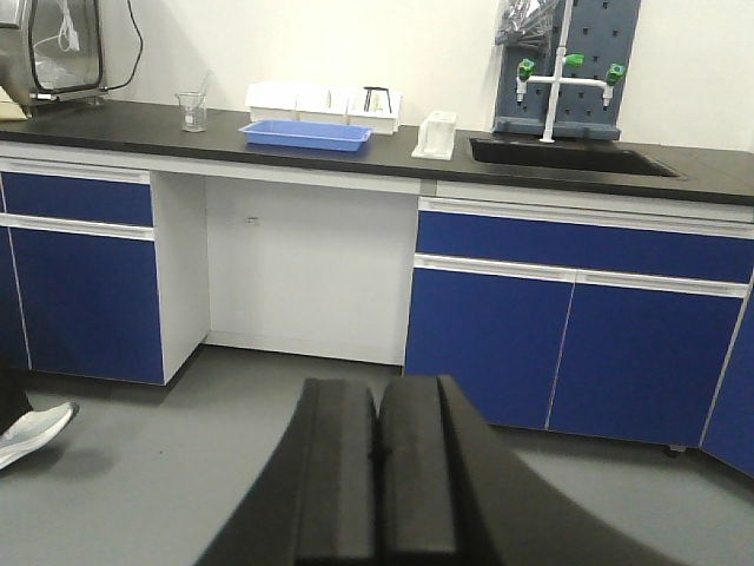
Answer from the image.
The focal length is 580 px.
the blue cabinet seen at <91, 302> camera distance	63 inches
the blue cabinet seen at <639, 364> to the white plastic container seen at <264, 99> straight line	53 inches
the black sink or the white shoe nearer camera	the white shoe
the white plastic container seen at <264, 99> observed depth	75 inches
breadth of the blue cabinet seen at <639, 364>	15 inches
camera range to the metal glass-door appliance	68 inches
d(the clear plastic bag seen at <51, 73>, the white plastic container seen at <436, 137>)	45 inches
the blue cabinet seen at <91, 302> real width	15 inches
